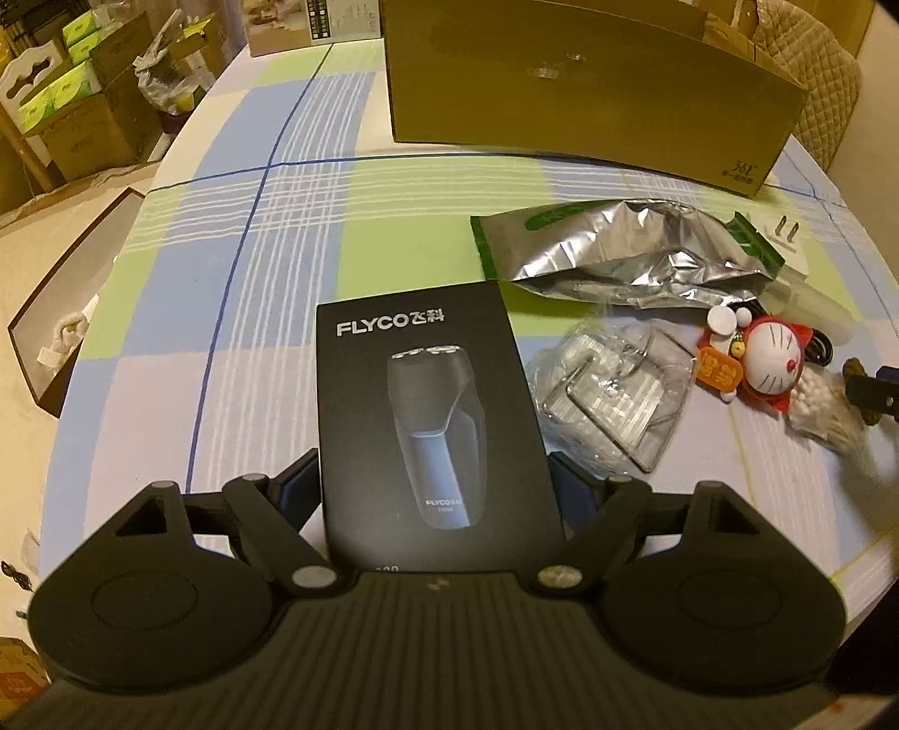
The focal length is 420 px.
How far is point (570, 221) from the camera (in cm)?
21.3
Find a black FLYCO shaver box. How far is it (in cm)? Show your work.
Pixel: (435, 472)
Opposite edges: (319, 449), (536, 421)
Apparent size = √((536 − 319)² + (449 − 421)²) = 219 px
Real size ≈ 7.4 cm
Distance from the camera = focal length × real size ÷ apparent size = 420 × 7.4 ÷ 219 = 14.2 cm
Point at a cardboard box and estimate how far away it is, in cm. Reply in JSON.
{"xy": [657, 85], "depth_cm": 22.2}
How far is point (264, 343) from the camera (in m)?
0.22
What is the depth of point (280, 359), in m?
0.21
